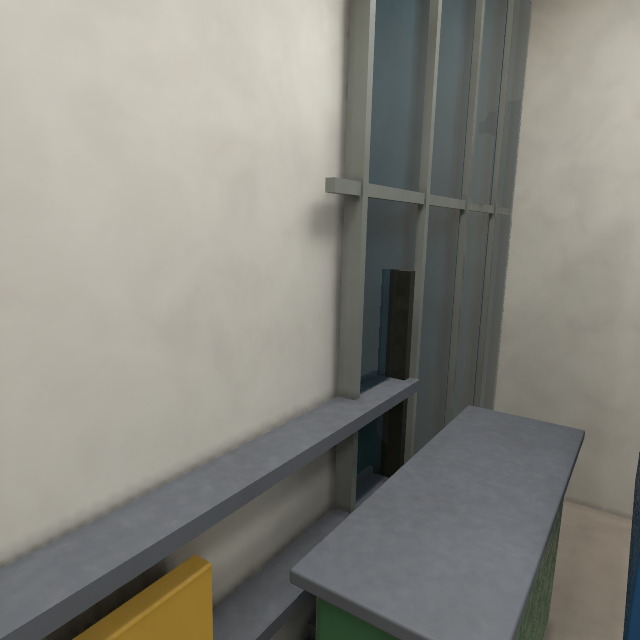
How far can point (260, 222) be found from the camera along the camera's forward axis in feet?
5.009

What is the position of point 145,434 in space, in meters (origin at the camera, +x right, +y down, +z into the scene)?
(-0.446, 0.293, 1.260)

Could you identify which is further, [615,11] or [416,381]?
[615,11]

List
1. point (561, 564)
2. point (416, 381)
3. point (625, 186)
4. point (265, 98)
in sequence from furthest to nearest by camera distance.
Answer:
point (625, 186) > point (561, 564) > point (416, 381) > point (265, 98)

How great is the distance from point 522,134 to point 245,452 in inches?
131.23

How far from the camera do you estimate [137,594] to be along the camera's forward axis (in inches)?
46.93

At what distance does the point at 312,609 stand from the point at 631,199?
10.678ft

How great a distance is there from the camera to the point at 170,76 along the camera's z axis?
46.87 inches

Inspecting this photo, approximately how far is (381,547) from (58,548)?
0.928 m

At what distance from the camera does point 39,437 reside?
1033 millimetres

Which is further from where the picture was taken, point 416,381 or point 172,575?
point 416,381

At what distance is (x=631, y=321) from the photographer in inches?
137.15

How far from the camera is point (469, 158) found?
2.800 m

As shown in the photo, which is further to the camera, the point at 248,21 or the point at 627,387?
the point at 627,387

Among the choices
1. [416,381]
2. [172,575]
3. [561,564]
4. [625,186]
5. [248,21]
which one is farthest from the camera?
[625,186]

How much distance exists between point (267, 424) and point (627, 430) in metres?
3.116

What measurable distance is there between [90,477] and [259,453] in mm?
501

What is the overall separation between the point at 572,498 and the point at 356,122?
3495mm

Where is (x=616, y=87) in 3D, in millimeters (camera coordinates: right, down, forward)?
(2009, -1575, 3339)

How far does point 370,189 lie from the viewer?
6.218 ft

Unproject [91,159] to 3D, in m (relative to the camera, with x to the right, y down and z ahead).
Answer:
(-0.488, -0.343, 1.052)

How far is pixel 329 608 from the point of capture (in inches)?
56.69

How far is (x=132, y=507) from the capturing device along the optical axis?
1.202m
